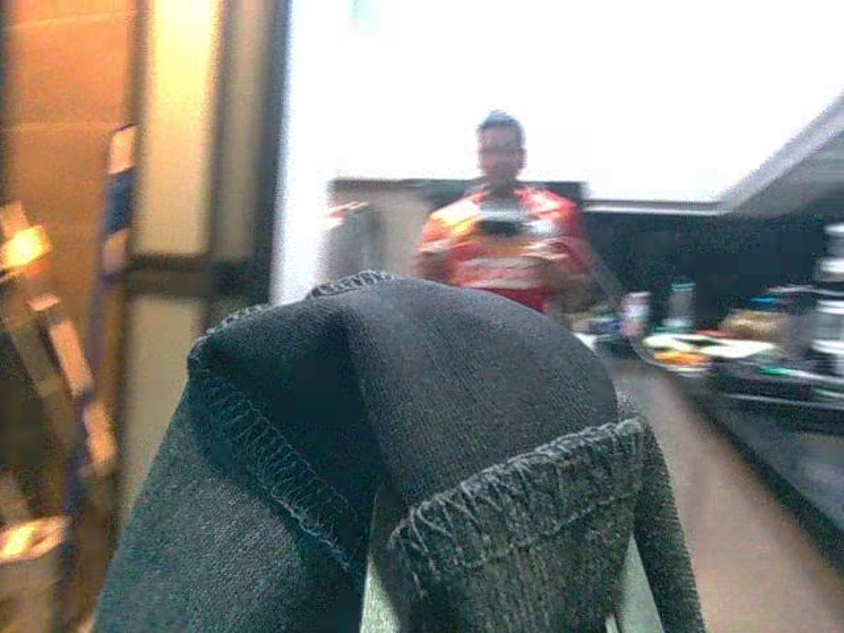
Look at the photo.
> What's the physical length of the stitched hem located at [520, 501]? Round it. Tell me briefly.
Probably 3 centimeters.
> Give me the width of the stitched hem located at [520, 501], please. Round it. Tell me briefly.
Something like 1 centimeter.
